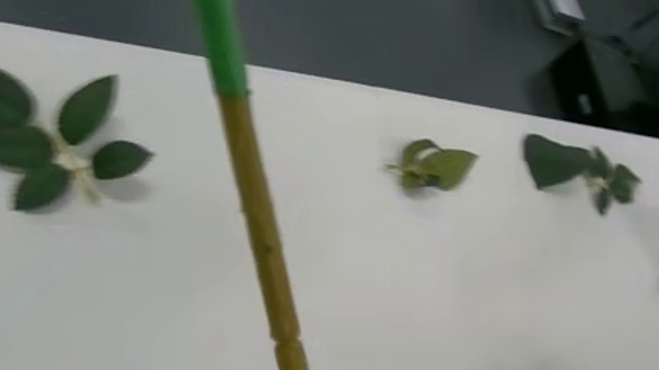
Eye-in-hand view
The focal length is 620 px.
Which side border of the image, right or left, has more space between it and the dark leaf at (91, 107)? Right
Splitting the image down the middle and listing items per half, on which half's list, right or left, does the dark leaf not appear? Right
